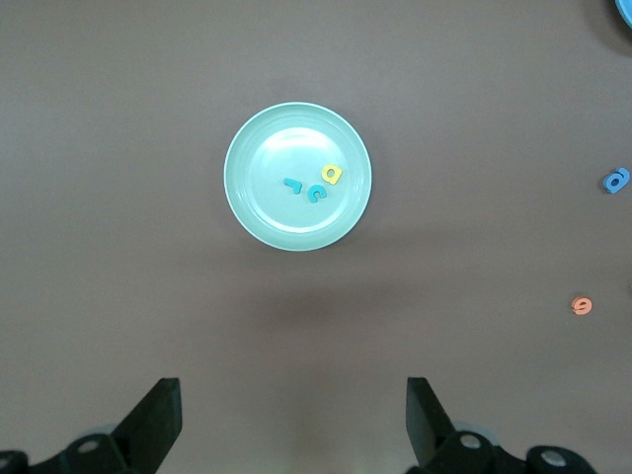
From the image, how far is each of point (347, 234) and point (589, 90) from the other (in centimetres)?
37.5

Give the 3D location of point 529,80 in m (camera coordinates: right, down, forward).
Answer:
(0.280, -0.214, 0.504)

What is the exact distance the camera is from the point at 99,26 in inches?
19.57

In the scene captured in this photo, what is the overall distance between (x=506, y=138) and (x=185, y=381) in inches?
23.49

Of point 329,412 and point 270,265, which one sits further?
point 329,412

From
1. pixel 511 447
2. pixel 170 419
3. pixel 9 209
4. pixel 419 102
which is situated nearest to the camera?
pixel 170 419

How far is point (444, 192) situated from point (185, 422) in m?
0.541

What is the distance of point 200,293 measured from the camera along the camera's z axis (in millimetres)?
571

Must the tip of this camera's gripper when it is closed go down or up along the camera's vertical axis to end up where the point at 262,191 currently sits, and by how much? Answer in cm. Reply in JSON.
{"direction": "up", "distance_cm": 13.2}

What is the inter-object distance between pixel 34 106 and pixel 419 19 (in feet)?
1.739

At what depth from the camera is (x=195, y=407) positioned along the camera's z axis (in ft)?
2.005

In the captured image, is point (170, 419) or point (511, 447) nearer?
point (170, 419)

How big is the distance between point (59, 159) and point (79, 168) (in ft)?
0.096

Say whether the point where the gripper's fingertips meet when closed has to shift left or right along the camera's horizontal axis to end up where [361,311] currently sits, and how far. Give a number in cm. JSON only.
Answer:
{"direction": "right", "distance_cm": 7.4}

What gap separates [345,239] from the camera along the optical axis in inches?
21.72

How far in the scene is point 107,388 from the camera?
23.88 inches

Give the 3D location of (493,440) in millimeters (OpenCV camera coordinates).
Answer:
(282, 324, 615)

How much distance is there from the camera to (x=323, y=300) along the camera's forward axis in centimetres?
57.1

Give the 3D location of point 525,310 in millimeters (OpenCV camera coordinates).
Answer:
(310, 104, 570)

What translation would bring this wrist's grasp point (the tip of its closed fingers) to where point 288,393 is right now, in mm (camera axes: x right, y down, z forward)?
(-38, 179, 439)

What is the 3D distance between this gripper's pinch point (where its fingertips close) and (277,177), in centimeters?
39.8

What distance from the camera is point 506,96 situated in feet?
1.667

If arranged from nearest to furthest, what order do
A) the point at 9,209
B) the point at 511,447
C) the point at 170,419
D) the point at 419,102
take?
the point at 170,419
the point at 419,102
the point at 9,209
the point at 511,447

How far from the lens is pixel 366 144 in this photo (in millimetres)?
524

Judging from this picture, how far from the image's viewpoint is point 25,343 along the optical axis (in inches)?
23.33

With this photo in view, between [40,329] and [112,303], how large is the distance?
12.5 centimetres
